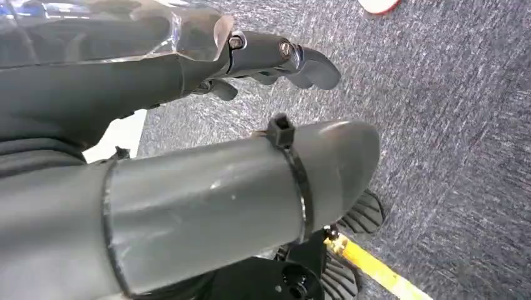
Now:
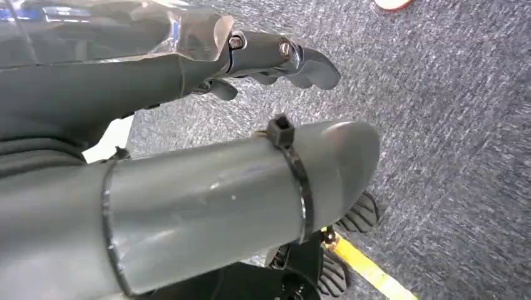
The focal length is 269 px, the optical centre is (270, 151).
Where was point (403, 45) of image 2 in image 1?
[394, 46]
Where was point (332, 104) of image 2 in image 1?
[330, 108]
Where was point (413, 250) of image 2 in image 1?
[423, 248]
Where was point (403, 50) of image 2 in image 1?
[394, 50]
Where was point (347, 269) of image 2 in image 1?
[357, 273]
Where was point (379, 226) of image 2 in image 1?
[385, 225]
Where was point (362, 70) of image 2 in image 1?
[356, 73]
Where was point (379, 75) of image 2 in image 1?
[373, 76]
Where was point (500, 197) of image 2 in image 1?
[504, 185]
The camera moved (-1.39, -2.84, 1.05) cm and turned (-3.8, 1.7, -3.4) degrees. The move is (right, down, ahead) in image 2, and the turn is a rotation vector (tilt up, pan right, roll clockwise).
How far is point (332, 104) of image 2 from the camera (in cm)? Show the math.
Same point in image 1: (330, 108)
Lens distortion: small
Corrected for the turn = (330, 108) rotated by (3.8, -1.7, 3.4) degrees = (325, 93)
Shift in y = 93 - 104 = -11 px
Pixels from centre = 93 - 151 = -58 px
Depth = (focal length · move down - pixels from centre · move ahead) / shift = (269 · (-2.84) - (-58) · 1.05) / (-11) = (-763.96 - (-60.9)) / (-11) = -703.06 / (-11) = 63.9 cm
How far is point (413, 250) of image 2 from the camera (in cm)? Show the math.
Same point in image 1: (423, 248)
Lens distortion: small
Corrected for the turn = (423, 248) rotated by (3.8, -1.7, 3.4) degrees = (404, 235)
Shift in y = 235 - 250 = -15 px
Pixels from centre = 235 - 151 = 84 px
Depth = (focal length · move down - pixels from centre · move ahead) / shift = (269 · (-2.84) - 84 · 1.05) / (-15) = (-763.96 - 88.2) / (-15) = -852.16 / (-15) = 56.8 cm
